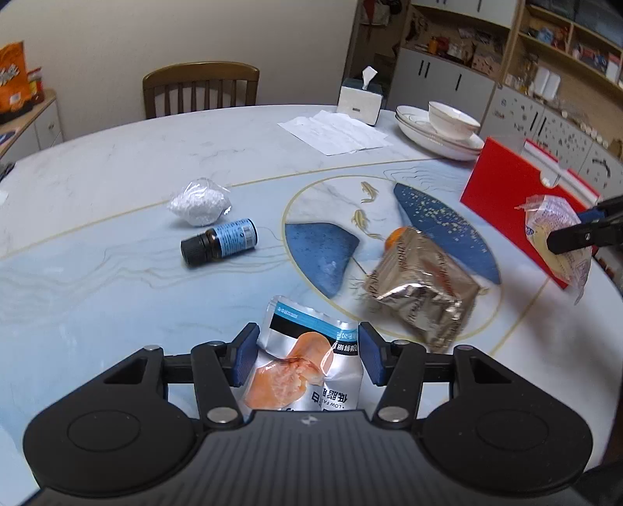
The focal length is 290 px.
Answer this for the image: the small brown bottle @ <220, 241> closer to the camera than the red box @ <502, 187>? Yes.
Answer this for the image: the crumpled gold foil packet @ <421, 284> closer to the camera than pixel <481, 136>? Yes.
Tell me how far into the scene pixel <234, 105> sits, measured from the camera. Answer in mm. 1047
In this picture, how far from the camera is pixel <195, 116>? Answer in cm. 48.2
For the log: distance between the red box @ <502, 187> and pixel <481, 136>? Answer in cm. 198.2
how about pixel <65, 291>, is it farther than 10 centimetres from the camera Yes.
